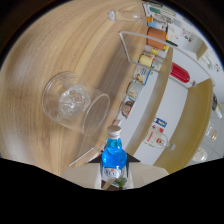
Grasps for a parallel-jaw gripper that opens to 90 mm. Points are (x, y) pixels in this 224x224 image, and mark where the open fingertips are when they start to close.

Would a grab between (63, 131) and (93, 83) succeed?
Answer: Yes

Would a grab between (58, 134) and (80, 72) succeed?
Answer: No

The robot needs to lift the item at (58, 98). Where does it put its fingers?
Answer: [[65, 133], [93, 79]]

